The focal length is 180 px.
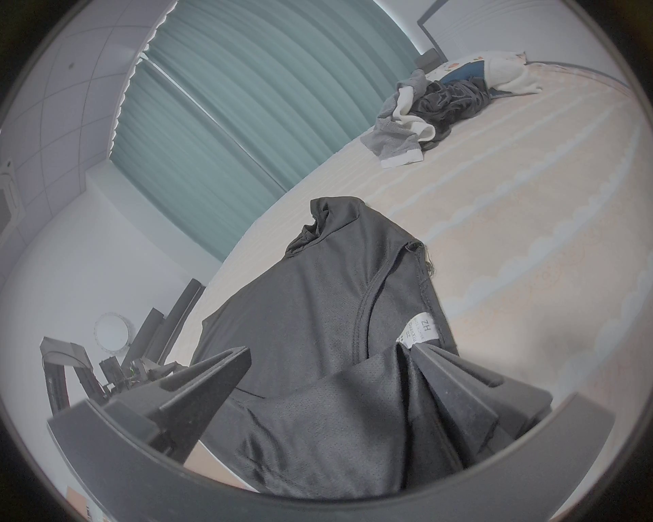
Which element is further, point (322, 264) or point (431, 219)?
point (322, 264)

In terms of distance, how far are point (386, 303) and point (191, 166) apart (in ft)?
7.739

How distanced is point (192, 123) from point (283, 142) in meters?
1.011

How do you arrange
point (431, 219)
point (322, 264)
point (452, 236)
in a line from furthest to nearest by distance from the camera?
point (322, 264)
point (431, 219)
point (452, 236)

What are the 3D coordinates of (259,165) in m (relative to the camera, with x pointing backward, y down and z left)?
(-1.549, -0.945, 0.661)

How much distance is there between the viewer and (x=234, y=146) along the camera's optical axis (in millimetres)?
1416

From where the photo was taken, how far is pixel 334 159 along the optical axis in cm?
92.9

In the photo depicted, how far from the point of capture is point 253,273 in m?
0.467

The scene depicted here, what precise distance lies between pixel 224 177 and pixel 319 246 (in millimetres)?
1946

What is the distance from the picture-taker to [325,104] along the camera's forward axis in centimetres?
115.5

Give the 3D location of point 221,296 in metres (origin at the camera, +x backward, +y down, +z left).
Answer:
(-0.581, 0.129, 0.383)

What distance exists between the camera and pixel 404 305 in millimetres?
133

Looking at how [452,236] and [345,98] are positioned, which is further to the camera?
[345,98]

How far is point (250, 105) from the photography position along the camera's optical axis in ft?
3.775

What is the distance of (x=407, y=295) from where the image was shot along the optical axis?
13.6cm

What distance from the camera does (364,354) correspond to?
0.410ft

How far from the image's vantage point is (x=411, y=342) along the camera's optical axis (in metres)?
0.104

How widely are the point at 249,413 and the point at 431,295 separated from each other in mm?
209

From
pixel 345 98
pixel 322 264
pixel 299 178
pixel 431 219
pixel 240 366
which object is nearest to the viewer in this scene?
pixel 240 366

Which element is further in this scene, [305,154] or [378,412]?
[305,154]

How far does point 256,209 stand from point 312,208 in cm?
177.8

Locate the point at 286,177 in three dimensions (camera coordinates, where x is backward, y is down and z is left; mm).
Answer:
(-1632, -834, 395)
